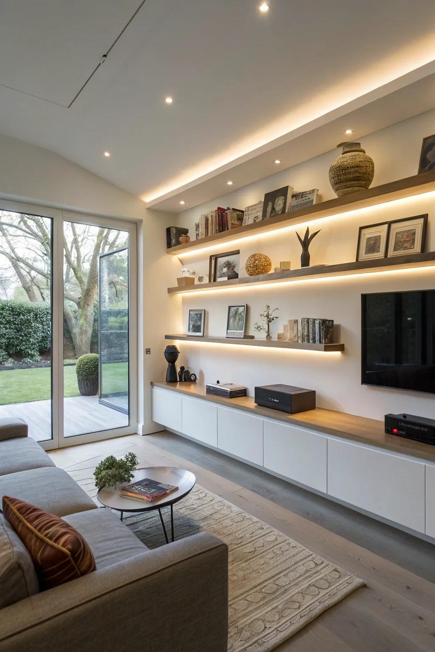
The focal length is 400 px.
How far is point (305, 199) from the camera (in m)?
3.365
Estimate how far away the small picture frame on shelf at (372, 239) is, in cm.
293.8
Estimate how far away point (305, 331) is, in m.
3.301
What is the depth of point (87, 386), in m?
4.594
